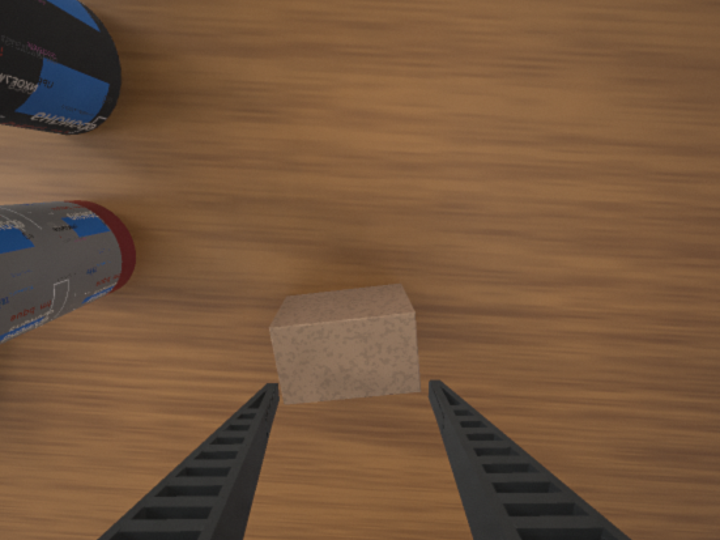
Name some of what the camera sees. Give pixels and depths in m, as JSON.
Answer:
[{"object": "can", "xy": [15, 50], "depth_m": 0.131}, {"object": "box", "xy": [346, 344], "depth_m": 0.183}, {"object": "bottle", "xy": [15, 272], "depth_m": 0.139}]

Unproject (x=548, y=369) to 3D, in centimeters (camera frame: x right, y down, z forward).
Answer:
(13.4, 7.2, 25.1)

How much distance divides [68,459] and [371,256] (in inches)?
11.59

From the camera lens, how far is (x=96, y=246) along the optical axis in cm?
18.7

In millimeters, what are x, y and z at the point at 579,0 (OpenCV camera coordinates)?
(118, -146, 195)

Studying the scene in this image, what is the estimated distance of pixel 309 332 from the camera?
18.1 centimetres

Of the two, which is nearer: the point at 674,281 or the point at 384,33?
the point at 384,33

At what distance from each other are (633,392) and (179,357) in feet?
1.086

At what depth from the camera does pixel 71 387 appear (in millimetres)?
245

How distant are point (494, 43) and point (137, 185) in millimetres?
229

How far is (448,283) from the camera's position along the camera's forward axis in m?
0.233

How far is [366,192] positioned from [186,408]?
8.23 inches

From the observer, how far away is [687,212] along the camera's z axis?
0.225 metres

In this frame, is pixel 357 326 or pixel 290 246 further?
pixel 290 246

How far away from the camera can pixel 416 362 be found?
18.7 cm

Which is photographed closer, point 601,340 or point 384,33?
point 384,33

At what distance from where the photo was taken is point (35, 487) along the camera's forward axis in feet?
0.876

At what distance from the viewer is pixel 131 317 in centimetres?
23.2
